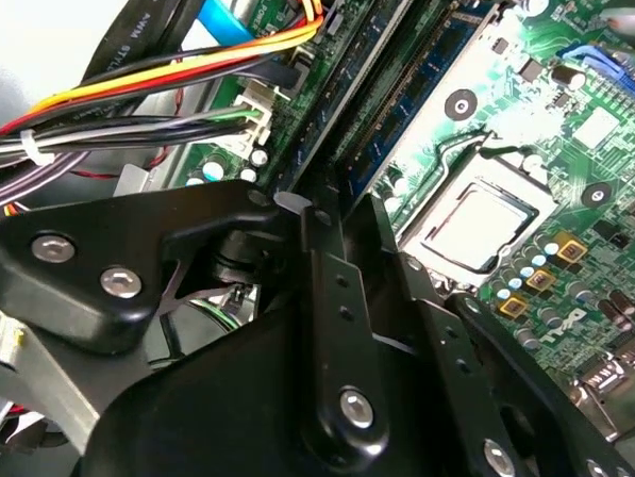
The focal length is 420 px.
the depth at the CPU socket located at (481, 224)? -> 17.7 centimetres
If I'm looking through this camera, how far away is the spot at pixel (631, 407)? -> 21.7 centimetres
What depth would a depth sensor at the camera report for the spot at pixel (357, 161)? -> 15.3 centimetres
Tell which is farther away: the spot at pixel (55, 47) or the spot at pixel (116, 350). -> the spot at pixel (55, 47)
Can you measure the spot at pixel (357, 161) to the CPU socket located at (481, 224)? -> 6.3 centimetres
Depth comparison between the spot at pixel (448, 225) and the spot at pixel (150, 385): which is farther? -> the spot at pixel (448, 225)
